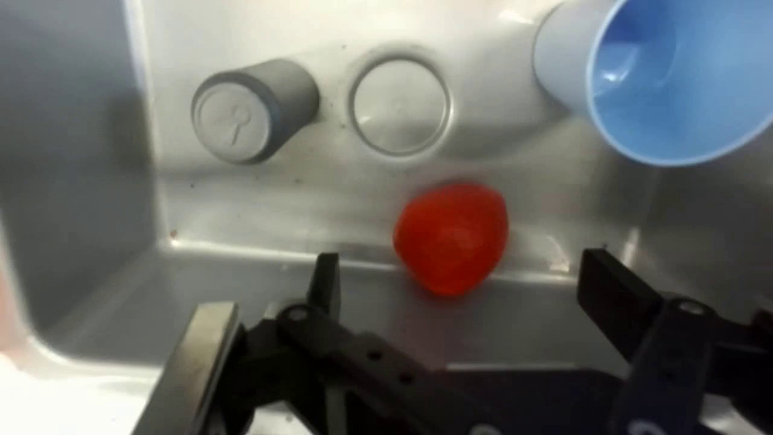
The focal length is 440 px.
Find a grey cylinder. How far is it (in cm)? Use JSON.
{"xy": [259, 112], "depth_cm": 13.1}
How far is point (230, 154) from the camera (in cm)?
13.7
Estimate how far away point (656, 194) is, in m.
0.187
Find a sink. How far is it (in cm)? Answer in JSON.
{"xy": [66, 151], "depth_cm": 15.2}
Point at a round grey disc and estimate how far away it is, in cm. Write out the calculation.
Pixel: (399, 105)
Edges: (372, 64), (426, 147)
Size in the image = √((426 - 372)² + (147 - 64)²) = 99 px
Actual size ≈ 4.0 cm
Depth = focal length · actual size / size in the image = 440 · 4.0 / 99 = 17.8 cm
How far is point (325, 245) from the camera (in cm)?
20.6
